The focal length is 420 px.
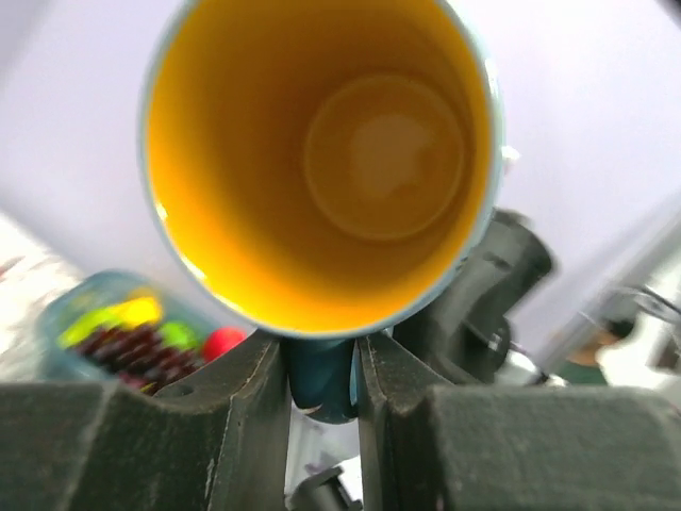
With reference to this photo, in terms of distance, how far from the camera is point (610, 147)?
667 mm

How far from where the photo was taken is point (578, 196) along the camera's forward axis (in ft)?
2.269

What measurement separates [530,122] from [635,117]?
16.2 cm

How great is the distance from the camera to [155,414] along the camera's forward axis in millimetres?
43

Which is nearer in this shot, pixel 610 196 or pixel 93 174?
pixel 610 196

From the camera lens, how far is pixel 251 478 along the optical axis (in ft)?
0.248

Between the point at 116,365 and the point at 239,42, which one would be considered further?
the point at 116,365

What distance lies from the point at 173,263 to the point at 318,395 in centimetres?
72.8

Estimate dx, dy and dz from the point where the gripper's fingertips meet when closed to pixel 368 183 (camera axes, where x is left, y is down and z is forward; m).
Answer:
(-0.016, -0.047, 0.005)

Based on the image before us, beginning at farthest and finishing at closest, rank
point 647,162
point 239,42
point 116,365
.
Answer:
point 647,162
point 116,365
point 239,42

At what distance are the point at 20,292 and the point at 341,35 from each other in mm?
663

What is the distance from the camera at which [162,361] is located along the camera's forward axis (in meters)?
0.566

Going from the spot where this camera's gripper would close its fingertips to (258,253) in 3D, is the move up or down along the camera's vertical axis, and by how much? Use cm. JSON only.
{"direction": "up", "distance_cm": 2.1}

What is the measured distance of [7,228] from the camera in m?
0.664

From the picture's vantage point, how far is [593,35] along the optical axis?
627 mm

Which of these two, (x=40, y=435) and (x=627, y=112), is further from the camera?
(x=627, y=112)

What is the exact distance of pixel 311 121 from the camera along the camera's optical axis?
0.150 m

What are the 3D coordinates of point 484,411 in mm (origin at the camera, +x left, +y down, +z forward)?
(-11, 12, 33)

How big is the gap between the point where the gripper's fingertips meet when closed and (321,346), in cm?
3.5

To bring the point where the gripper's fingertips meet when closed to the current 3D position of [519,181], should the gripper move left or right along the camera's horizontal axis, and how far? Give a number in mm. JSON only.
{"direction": "right", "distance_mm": 300}

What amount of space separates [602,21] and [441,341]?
0.649 metres

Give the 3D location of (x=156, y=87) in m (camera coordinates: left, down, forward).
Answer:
(0.044, -0.041, 0.097)

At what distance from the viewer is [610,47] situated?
629 mm

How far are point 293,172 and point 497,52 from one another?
2.052ft

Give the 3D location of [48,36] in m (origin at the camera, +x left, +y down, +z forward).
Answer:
(0.493, -0.374, 0.690)

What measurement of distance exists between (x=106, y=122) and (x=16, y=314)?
0.356 meters

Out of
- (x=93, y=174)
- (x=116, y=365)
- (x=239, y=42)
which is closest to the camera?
(x=239, y=42)
